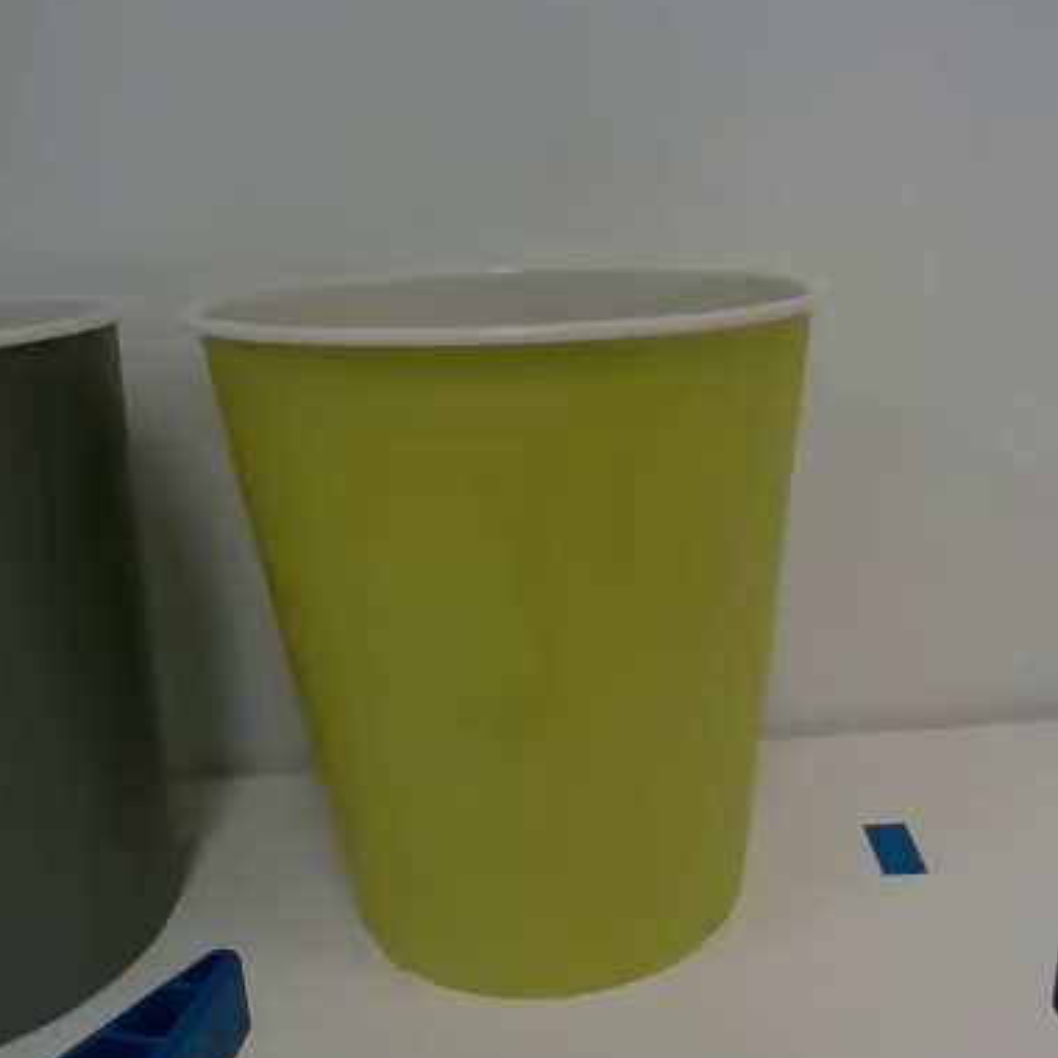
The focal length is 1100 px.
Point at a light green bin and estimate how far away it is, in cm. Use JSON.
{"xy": [519, 625], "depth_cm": 31.6}
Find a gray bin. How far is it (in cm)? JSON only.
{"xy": [59, 652], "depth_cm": 33.9}
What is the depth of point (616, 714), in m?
0.338
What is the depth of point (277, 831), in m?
0.483
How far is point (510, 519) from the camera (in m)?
0.298
